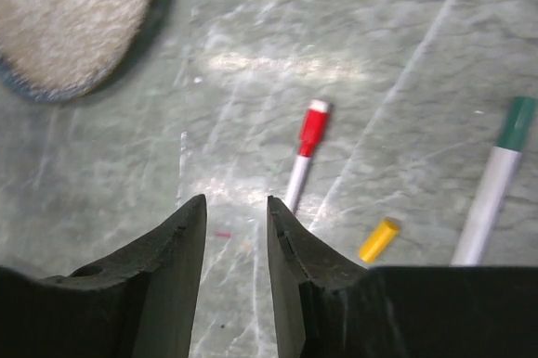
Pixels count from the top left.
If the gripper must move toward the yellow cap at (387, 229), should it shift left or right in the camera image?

right

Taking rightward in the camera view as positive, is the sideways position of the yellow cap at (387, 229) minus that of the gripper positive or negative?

positive

